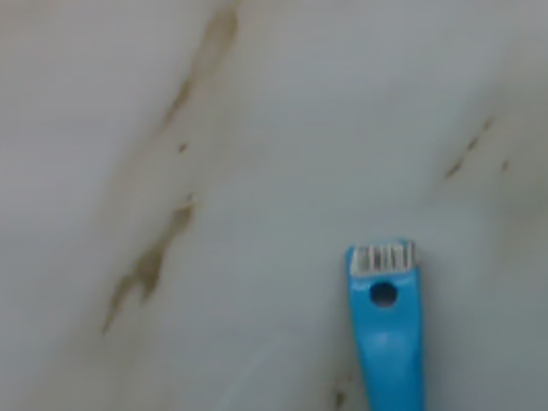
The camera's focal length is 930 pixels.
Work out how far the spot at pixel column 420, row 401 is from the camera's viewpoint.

It's roughly 30.1 centimeters from the lens.

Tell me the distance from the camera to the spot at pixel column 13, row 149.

Looks like 34.7 centimeters.

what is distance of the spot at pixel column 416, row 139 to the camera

32.9 centimeters or so.

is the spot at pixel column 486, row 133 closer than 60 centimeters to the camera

yes

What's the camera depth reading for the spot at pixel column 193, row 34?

Its depth is about 34.2 centimeters.

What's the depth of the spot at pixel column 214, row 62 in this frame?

34.0 centimeters or so.

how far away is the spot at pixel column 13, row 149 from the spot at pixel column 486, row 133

My estimate is 16.7 centimeters.

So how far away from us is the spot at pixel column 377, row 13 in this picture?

Around 33.4 centimeters.

